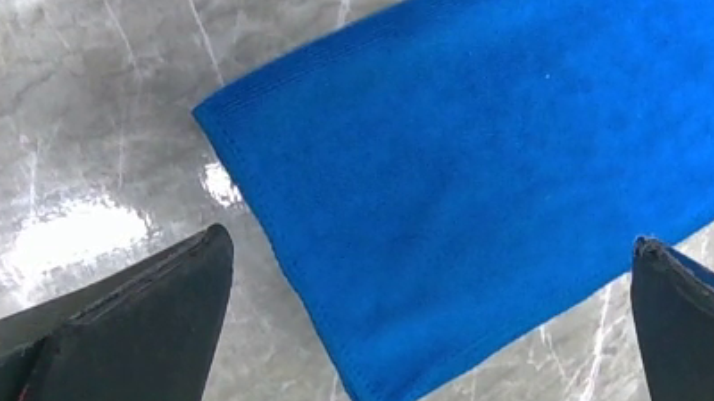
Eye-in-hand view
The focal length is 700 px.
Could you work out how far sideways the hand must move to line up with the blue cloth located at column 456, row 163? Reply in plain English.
Centering the tool tip on the blue cloth calls for a sideways translation of 5 mm right.
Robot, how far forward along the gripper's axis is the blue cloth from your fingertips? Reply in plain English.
Moving straight along its axis, the tool tip reaches the level of the blue cloth after 89 mm.
